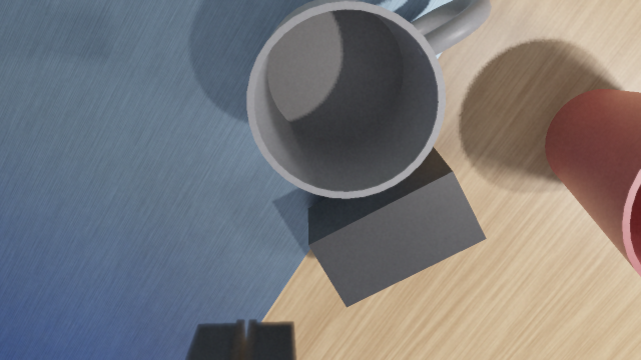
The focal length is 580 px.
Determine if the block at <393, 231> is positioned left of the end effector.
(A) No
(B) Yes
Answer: A
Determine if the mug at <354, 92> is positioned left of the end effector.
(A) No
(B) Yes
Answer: A
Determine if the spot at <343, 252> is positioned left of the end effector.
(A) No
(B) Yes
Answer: A
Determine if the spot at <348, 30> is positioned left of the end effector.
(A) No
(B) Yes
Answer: A
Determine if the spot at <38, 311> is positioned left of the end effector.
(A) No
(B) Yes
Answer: B
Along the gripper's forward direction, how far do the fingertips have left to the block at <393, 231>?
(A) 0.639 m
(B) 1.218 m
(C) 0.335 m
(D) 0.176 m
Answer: D
